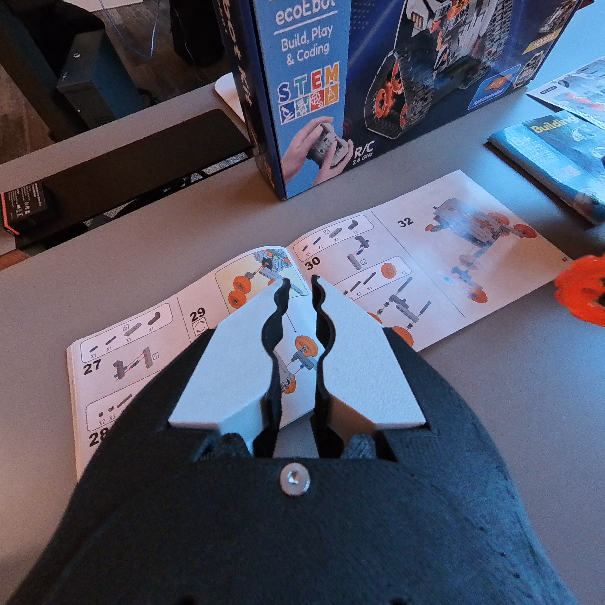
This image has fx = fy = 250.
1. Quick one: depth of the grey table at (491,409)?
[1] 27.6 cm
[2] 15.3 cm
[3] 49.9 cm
[2]
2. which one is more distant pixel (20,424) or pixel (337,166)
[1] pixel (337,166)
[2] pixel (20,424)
[1]
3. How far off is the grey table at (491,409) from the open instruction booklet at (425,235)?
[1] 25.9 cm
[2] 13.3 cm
[2]
